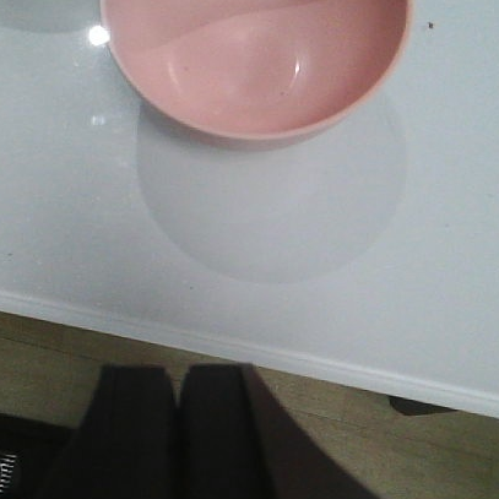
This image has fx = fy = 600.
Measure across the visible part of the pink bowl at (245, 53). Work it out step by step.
Real size ≈ 12.3 cm
Edge pixels: (113, 53), (399, 53)
Size in pixels = 399 - 113 = 286 px
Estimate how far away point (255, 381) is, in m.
0.100
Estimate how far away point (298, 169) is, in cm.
30.7
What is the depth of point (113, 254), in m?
0.298
